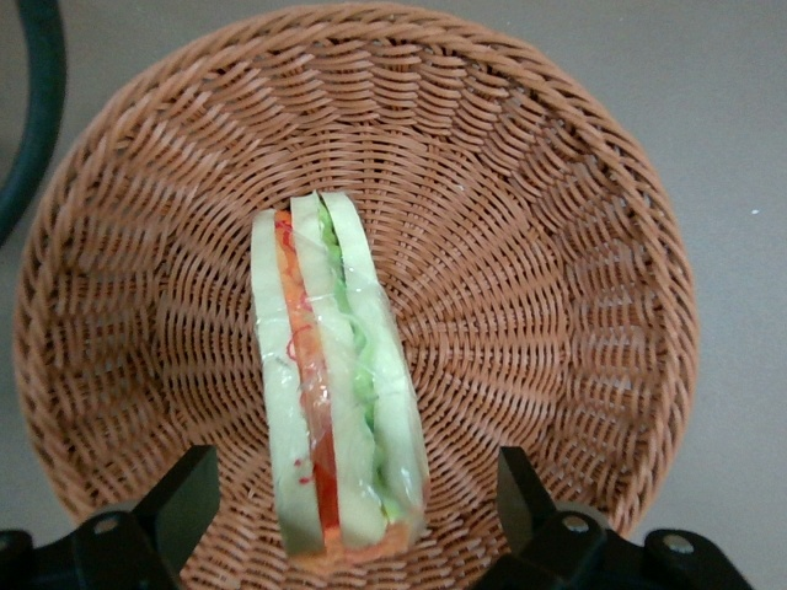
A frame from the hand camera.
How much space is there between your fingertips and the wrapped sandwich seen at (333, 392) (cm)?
About 2.4 cm.
